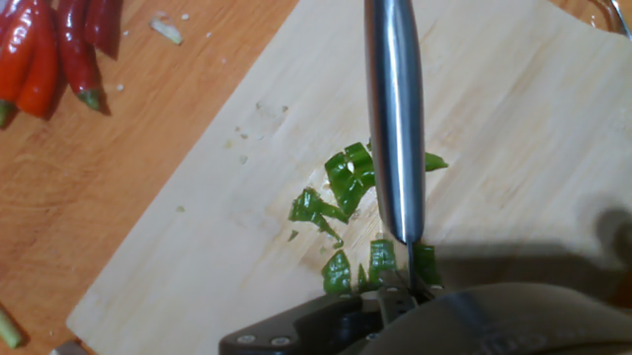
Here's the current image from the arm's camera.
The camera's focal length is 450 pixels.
Q1. Can the camera see the green chili peppers right now?
A1. yes

Q2. Give the pixel coordinates of the pale wooden cutting board.
A2. [513, 117]

